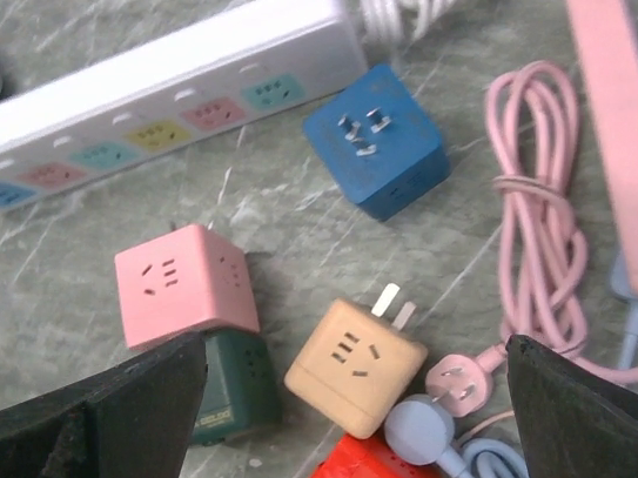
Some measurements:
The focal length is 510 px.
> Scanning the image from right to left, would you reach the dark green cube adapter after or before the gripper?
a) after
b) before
a) after
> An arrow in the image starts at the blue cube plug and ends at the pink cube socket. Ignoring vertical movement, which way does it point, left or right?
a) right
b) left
b) left
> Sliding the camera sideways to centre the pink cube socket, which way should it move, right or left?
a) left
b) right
a) left
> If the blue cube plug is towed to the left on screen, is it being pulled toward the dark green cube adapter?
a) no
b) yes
b) yes
